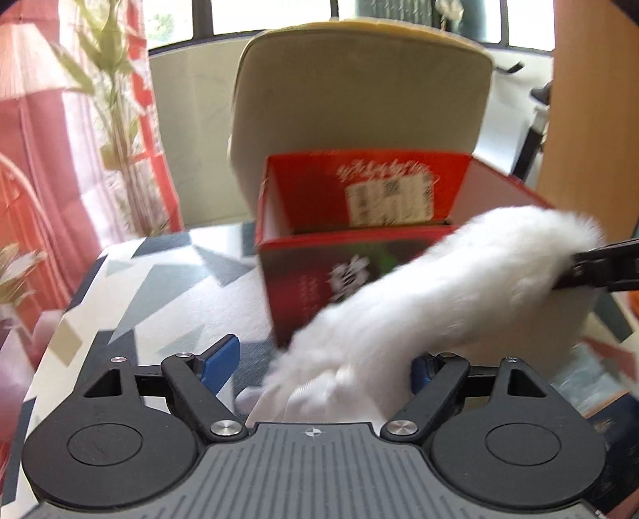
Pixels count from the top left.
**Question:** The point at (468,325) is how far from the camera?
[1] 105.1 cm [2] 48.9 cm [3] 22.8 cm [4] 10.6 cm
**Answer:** [4]

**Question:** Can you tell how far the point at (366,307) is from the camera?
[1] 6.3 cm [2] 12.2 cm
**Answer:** [2]

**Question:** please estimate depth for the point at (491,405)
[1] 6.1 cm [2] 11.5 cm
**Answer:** [1]

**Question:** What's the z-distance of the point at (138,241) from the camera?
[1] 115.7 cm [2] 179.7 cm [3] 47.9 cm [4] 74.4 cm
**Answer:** [3]

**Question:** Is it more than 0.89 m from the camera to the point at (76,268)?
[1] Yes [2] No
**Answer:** [2]

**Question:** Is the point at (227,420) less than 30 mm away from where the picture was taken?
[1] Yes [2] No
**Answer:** [2]

